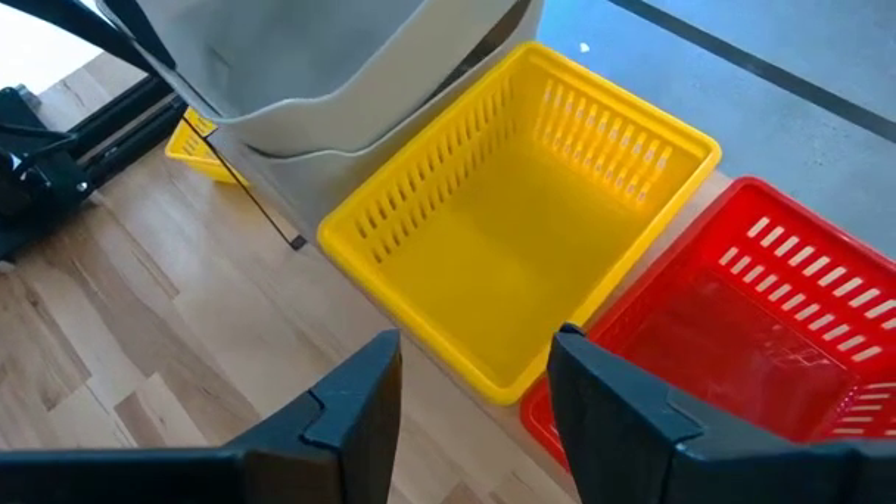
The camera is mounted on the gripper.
To be in line with the yellow basket near (520, 221), the fingertips should slide 4 centimeters right.
The camera's distance to the yellow basket near (520, 221) comes out to 28 centimeters.
